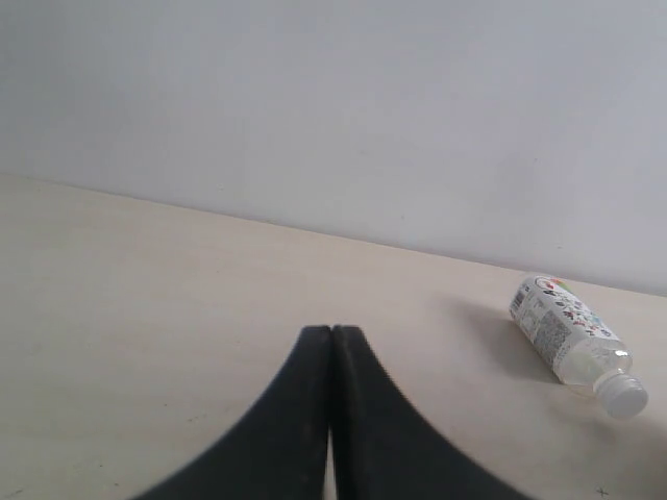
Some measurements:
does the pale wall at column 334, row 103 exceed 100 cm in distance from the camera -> No
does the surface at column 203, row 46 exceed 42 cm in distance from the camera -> Yes
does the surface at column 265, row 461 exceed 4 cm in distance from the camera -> Yes
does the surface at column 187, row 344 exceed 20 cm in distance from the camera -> Yes
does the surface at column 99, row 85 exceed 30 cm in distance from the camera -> Yes
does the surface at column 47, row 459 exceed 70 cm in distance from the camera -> No
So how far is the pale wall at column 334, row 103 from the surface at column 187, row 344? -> Approximately 35.0 cm
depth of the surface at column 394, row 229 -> Approximately 73.2 cm
